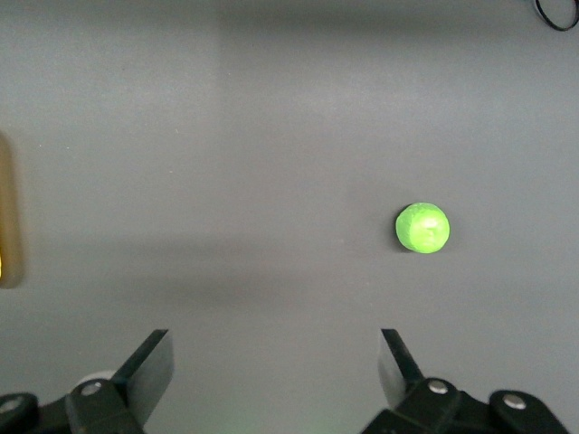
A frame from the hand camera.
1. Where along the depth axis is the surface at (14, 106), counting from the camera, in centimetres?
53.3 centimetres
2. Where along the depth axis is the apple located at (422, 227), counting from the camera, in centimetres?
50.1 centimetres
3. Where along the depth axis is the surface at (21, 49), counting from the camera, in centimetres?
51.8 centimetres
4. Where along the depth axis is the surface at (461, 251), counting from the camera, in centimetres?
57.7 centimetres
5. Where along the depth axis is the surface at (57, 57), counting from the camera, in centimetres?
52.0 centimetres
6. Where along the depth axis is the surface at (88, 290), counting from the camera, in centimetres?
59.1 centimetres
